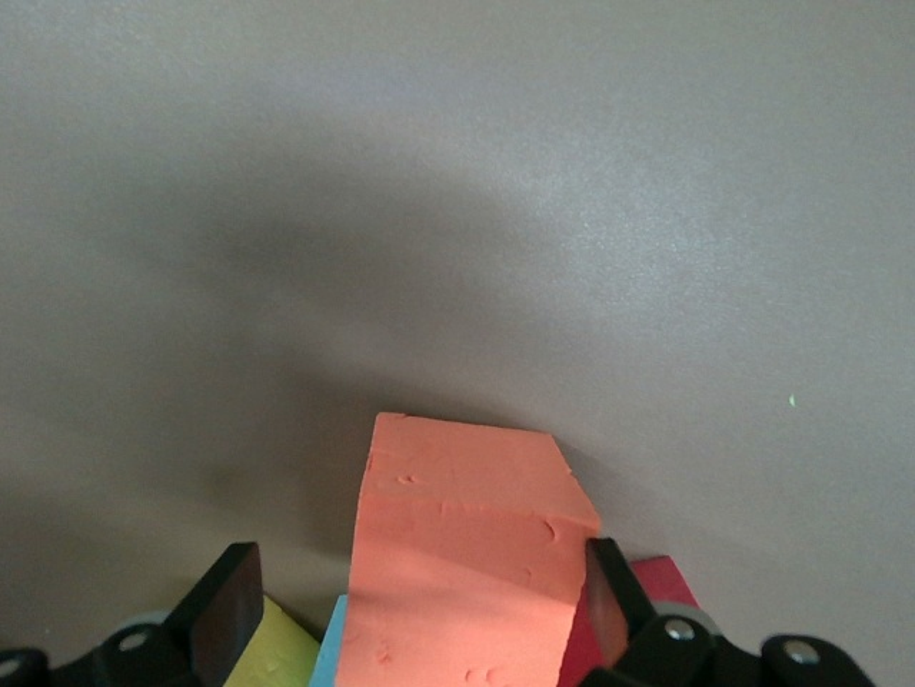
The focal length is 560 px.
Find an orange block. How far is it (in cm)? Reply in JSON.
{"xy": [475, 523], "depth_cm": 13.9}
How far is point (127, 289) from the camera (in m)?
0.186
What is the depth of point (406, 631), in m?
0.142
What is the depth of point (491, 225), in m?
0.178
